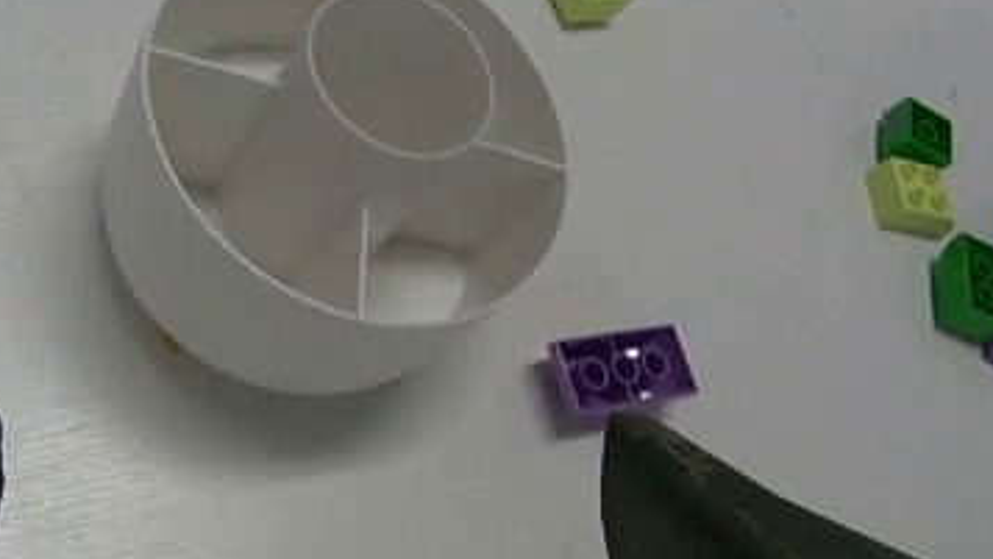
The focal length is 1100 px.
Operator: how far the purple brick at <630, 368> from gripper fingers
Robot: About 32.5 cm.
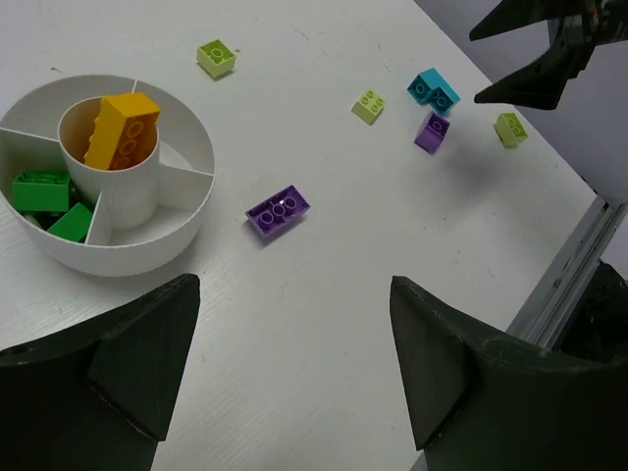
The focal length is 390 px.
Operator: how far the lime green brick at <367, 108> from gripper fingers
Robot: About 40.8 cm.
